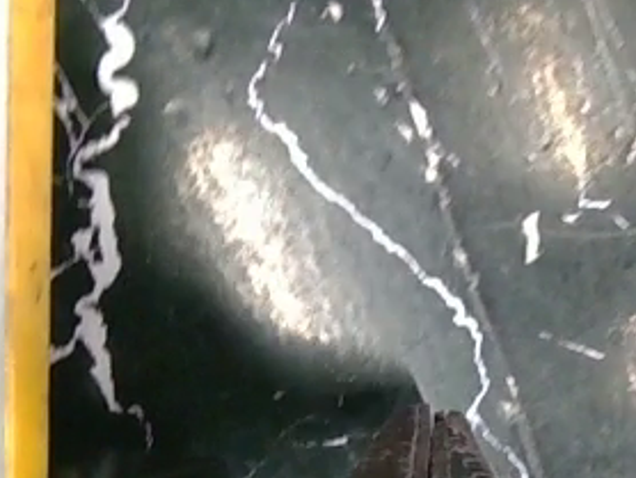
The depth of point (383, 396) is 0.16m.
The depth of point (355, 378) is 0.15m.
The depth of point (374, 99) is 0.15m.
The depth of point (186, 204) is 0.15m.
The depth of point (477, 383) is 0.16m.
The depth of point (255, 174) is 0.15m.
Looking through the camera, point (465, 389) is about 0.16m away.
